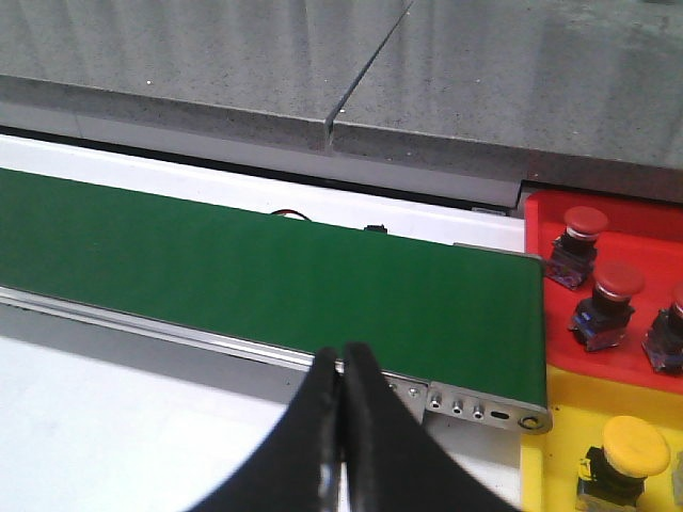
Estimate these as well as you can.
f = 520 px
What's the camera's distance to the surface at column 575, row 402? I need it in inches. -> 16.5
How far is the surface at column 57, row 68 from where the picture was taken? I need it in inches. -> 27.7
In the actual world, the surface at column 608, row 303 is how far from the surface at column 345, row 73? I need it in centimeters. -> 44.0
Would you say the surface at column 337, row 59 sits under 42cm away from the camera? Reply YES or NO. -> NO.
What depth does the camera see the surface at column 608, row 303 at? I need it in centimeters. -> 43.0
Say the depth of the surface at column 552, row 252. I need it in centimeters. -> 51.7
